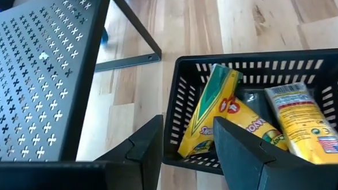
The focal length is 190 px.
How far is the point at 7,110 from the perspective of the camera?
0.477 ft

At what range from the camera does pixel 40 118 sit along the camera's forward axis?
12.8 cm

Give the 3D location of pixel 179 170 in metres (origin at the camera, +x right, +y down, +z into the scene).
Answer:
(0.012, 0.088, 0.214)

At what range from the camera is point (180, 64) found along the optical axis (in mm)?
201

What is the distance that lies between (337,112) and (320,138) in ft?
0.133

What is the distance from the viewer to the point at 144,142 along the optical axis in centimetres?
7.3

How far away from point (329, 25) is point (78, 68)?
26.4cm

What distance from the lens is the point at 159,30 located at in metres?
0.304

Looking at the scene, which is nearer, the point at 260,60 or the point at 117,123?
the point at 260,60

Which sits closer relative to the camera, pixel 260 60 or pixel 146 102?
pixel 260 60

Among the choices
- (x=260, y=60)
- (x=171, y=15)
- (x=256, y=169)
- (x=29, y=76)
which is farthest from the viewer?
(x=171, y=15)

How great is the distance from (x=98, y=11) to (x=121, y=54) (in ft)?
0.543

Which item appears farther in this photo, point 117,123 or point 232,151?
point 117,123

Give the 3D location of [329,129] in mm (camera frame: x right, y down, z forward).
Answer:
(122, 26, 138)

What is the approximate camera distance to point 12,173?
0.115 ft

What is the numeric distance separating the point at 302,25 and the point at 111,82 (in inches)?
10.92

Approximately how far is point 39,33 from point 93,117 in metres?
0.152

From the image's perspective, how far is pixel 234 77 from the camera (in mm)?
175

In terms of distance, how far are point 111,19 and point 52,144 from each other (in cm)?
30.6

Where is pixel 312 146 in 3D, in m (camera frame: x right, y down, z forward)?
(0.105, 0.038, 0.133)

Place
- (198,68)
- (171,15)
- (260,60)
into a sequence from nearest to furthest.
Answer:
(260,60) → (198,68) → (171,15)

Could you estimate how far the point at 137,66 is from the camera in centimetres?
29.5

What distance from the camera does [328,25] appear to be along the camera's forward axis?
207mm
